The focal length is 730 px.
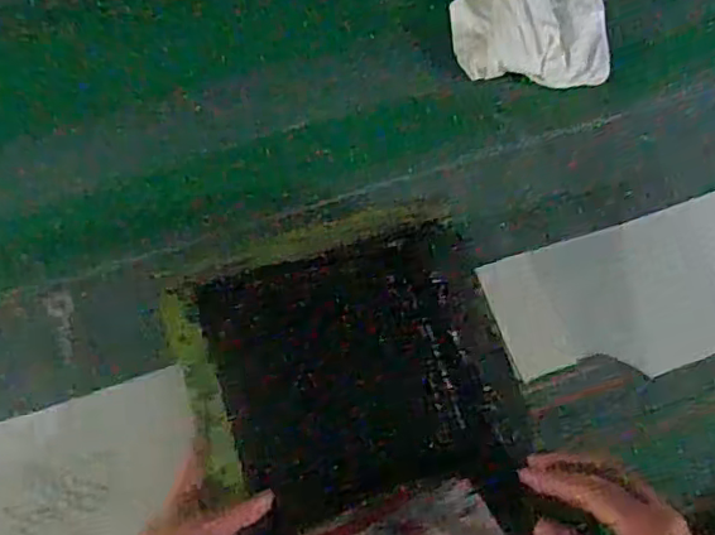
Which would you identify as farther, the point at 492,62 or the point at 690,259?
the point at 492,62

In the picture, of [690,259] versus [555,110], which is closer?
[690,259]

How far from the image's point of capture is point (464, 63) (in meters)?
0.700

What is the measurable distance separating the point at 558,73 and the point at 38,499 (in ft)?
1.873

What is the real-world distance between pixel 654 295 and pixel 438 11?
0.351 m

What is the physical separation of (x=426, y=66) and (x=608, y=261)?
26.3cm

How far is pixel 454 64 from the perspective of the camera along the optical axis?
70.7 cm

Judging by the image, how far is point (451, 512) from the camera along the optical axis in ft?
1.577

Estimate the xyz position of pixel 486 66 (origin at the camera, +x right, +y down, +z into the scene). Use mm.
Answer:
(125, -193, 686)

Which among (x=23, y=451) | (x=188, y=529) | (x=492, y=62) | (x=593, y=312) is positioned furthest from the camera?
(x=492, y=62)

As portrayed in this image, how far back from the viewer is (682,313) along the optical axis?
0.612 meters

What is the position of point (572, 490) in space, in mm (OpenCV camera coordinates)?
(135, 139, 447)

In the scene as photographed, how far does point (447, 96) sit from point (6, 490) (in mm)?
496

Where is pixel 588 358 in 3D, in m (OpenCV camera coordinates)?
(0.194, 0.077, 0.599)

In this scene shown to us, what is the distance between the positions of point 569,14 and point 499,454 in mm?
436

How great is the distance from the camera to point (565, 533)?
0.434m

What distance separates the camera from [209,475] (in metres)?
0.481

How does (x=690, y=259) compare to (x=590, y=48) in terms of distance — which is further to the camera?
(x=590, y=48)

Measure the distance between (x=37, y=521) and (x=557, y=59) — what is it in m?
0.588

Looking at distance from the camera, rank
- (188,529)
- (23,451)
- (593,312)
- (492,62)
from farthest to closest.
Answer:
(492,62) > (593,312) > (23,451) > (188,529)

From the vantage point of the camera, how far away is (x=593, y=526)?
42.9cm

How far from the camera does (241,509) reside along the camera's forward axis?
471mm

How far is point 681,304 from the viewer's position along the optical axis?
0.615 metres
